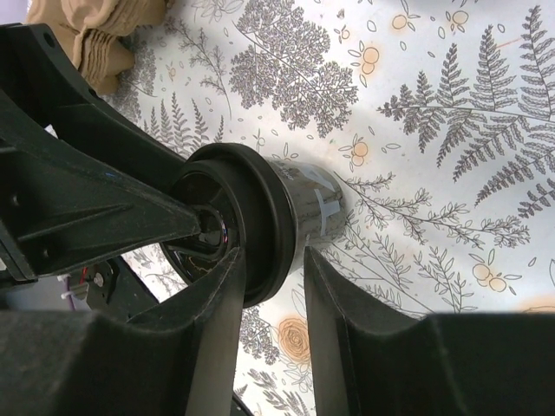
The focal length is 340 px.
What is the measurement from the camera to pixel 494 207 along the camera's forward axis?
0.19 meters

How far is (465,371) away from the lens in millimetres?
30

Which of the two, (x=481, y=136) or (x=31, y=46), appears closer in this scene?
(x=31, y=46)

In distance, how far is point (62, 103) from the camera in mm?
181

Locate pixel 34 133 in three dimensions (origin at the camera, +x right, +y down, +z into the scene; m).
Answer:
(-0.098, -0.031, 0.136)

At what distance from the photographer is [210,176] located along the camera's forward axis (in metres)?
0.16

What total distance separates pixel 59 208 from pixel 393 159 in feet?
0.62

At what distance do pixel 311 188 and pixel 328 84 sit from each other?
88 millimetres

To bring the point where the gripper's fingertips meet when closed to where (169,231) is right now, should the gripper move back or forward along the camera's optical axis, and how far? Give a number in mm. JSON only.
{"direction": "forward", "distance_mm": 24}

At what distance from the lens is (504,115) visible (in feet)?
0.60

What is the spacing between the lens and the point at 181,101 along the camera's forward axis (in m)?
0.33

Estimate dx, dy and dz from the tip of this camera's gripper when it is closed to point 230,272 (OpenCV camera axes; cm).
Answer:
(-1.4, 0.1, -3.9)

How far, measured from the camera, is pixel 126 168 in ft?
0.67

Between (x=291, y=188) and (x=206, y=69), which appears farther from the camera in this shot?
(x=206, y=69)

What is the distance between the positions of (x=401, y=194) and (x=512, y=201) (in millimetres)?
60

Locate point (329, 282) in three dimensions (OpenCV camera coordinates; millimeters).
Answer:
(15, 21, 101)

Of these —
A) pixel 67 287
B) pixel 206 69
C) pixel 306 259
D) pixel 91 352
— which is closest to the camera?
pixel 91 352

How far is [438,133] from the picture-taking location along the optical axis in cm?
20.2

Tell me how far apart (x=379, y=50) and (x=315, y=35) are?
0.167 feet

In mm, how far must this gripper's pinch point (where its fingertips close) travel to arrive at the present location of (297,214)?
31

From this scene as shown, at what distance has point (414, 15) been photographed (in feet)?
0.66

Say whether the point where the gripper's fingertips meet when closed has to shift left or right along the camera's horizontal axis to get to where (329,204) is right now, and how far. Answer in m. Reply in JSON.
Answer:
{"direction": "right", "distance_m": 0.034}

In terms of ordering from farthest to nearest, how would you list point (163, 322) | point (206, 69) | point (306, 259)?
1. point (206, 69)
2. point (306, 259)
3. point (163, 322)

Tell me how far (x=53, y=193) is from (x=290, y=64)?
18.3 cm

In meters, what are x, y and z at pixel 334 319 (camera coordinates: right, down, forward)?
(0.012, 0.023, 0.074)

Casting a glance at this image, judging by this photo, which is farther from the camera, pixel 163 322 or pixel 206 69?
pixel 206 69

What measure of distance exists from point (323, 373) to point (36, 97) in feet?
0.65
